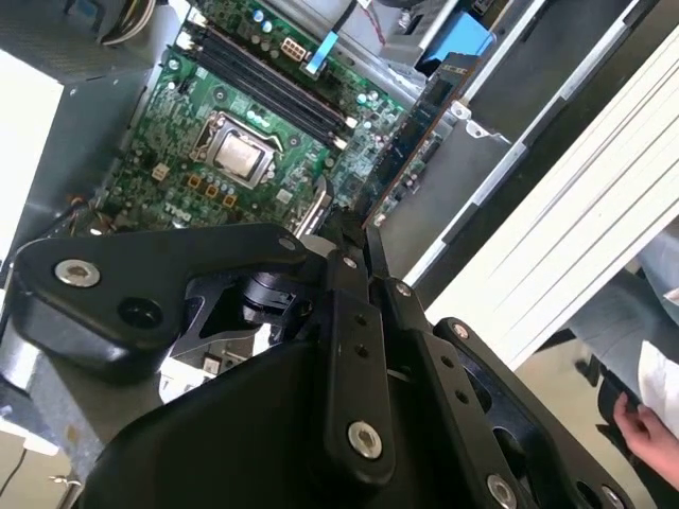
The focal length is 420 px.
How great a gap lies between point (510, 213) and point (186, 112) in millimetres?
286

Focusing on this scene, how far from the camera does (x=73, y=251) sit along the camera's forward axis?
7.3 centimetres

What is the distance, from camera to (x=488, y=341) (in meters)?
0.537

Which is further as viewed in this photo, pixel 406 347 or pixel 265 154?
pixel 265 154

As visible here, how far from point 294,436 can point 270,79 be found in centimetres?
34.3

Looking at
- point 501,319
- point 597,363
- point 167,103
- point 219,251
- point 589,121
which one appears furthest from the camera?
point 597,363

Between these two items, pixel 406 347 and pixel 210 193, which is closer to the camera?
pixel 406 347

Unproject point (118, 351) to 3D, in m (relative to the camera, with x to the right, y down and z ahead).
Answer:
(-0.033, 0.015, 0.063)

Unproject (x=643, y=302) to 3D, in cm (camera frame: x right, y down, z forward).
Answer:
(70.5, 11.4, 96.0)

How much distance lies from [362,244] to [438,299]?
0.171 meters

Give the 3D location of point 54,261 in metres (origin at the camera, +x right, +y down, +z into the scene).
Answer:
(-0.047, 0.001, 0.069)

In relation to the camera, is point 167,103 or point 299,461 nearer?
point 299,461

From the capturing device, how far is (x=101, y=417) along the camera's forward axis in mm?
61

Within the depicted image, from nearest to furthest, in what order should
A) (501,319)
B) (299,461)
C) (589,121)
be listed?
(299,461)
(589,121)
(501,319)

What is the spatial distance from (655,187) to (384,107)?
317 millimetres

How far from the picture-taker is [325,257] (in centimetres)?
12.8

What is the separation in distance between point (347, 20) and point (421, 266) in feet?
0.750

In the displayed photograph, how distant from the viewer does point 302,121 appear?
0.378 meters

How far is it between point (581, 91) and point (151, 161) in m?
0.350

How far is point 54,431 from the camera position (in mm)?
66

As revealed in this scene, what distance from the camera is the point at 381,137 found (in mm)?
394

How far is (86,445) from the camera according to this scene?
6.1cm

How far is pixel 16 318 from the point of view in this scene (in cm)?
6.5
